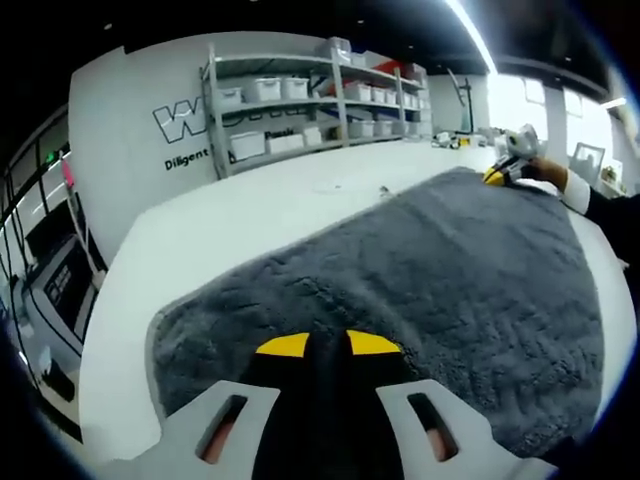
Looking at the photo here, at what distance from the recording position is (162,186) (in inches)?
69.50

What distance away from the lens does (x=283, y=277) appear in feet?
0.588

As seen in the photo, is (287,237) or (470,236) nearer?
(470,236)

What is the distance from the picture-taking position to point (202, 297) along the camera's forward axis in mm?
164

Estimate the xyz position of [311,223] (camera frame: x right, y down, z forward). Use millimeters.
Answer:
(-17, -21, 282)

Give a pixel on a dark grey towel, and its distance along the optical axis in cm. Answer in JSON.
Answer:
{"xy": [439, 270], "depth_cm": 16.0}

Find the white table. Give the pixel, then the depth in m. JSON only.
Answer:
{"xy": [250, 221], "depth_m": 0.320}

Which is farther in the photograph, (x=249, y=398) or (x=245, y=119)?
(x=245, y=119)

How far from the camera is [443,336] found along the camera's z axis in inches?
4.25

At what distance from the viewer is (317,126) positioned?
2765 mm

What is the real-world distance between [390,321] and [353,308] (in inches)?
1.10

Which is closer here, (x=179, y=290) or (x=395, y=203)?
(x=179, y=290)

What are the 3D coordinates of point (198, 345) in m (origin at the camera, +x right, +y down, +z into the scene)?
(-0.092, 0.078, 0.121)

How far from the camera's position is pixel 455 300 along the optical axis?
0.130 meters

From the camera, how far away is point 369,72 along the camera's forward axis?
7.849 ft

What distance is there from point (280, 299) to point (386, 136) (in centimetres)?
348.1

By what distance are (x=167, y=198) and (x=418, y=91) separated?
5.207 meters

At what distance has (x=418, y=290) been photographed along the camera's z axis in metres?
0.147

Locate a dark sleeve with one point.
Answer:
(610,209)

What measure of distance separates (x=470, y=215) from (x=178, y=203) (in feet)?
2.436
